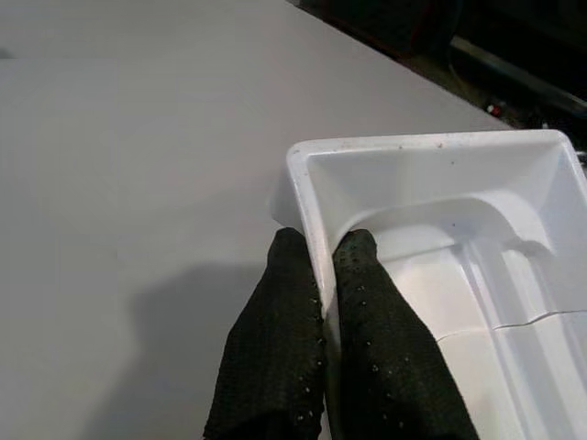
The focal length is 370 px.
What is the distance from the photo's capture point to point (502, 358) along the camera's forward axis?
0.128 metres

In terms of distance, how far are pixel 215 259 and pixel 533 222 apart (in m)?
0.119

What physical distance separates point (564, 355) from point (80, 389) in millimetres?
150

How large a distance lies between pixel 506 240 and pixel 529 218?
10mm

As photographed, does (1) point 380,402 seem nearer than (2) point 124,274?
Yes

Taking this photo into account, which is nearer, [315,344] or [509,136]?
[315,344]

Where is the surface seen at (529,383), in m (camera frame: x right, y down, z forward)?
(0.078, 0.055, 0.122)

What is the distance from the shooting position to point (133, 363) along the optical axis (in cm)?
11.9

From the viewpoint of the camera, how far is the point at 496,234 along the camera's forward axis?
127 millimetres

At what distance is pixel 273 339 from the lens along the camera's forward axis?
5.9 centimetres

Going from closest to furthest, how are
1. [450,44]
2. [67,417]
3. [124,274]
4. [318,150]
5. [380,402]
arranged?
[380,402]
[318,150]
[67,417]
[124,274]
[450,44]

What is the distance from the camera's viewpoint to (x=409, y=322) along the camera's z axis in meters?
0.064

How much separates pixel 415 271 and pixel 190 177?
0.117 meters

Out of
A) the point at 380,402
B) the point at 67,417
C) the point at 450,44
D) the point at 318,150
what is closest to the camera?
the point at 380,402

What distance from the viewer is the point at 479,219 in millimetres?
127

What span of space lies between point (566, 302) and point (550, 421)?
1.47 inches

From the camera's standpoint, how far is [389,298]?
0.067m

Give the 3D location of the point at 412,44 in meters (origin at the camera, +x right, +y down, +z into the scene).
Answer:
(0.280, -0.406, 0.877)

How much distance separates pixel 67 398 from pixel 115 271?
4.5 cm

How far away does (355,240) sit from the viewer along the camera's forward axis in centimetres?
8.5

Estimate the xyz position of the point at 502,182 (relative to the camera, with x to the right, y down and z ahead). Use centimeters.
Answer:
(6.7, -1.1, 12.0)

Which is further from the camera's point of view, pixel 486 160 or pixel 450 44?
pixel 450 44

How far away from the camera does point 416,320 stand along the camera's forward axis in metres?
0.065
